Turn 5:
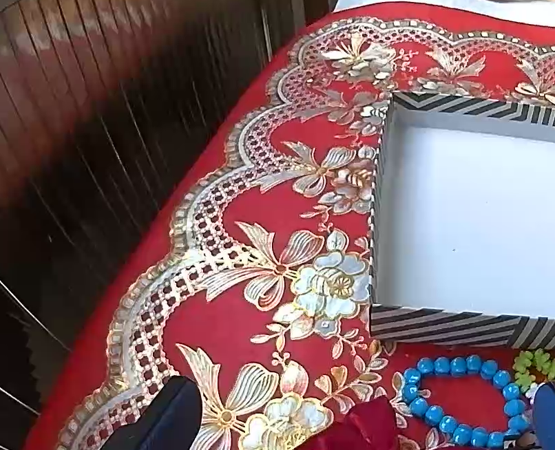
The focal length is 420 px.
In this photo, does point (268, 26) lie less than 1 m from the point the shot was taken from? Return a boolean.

true

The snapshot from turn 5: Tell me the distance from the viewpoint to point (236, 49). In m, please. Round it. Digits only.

0.66

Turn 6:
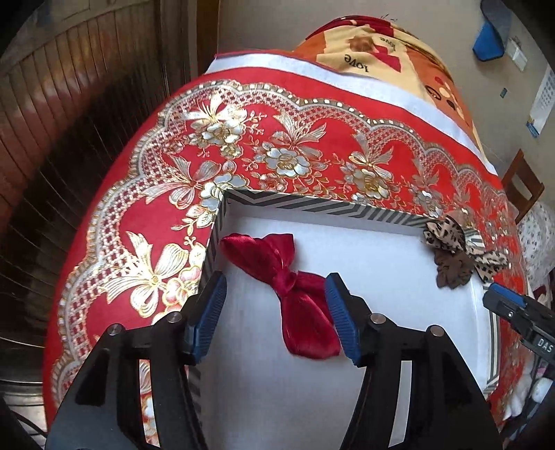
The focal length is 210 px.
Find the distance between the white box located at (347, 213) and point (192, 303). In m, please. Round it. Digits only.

0.15

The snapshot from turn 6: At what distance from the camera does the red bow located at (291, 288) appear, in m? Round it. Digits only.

0.14

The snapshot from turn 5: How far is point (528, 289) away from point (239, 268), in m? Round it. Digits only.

0.19

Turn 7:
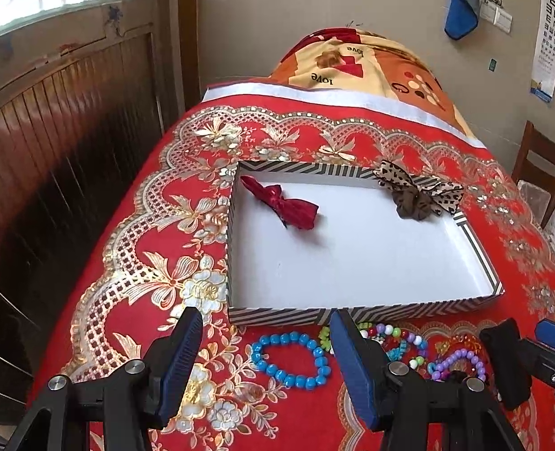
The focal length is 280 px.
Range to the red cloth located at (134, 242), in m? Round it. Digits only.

0.30

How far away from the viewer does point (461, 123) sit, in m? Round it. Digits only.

0.63

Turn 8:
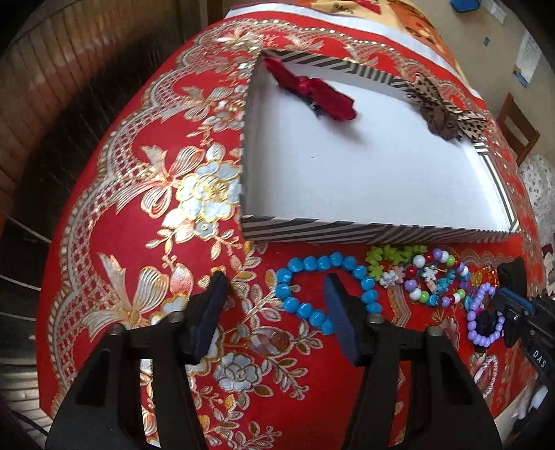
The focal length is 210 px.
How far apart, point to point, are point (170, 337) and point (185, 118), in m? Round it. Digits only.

0.19

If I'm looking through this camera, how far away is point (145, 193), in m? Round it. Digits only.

0.14

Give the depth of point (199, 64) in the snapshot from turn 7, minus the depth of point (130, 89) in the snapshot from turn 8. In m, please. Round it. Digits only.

0.48

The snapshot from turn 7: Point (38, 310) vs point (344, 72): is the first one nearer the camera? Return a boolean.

true

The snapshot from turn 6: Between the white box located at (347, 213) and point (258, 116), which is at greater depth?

point (258, 116)

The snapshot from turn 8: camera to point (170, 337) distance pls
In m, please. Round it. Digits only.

0.06

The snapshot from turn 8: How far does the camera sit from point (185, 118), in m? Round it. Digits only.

0.18

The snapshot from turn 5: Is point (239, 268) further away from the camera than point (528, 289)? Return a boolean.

true

